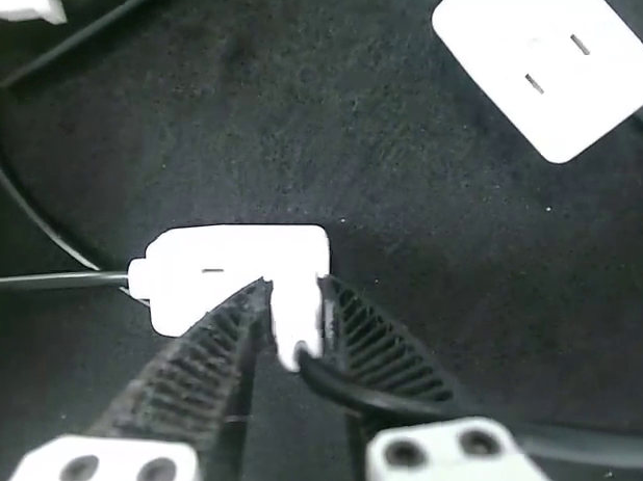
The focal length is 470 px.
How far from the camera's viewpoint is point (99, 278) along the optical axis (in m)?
0.143

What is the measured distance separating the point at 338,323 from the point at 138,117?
0.265 ft

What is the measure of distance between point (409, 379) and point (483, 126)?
7.5cm

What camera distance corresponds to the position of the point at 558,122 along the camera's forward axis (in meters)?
0.111

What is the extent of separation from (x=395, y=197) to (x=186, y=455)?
0.288 feet

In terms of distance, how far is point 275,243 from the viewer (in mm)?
130

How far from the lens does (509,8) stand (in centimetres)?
10.6

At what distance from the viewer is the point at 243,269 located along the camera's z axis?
131 millimetres

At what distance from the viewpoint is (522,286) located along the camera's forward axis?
0.141m

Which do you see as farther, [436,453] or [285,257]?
[285,257]

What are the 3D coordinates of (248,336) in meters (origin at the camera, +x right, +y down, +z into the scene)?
(-0.017, 0.022, 0.110)

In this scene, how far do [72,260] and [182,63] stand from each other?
0.068 meters

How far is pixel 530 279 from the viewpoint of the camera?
14.1cm

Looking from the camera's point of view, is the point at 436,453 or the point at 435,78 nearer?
the point at 436,453

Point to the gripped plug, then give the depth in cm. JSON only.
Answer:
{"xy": [298, 321], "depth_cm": 12.1}

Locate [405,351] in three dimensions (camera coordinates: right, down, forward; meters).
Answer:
(0.018, 0.024, 0.102)

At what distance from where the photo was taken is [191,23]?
0.417 ft

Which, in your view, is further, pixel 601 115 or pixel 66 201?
pixel 66 201
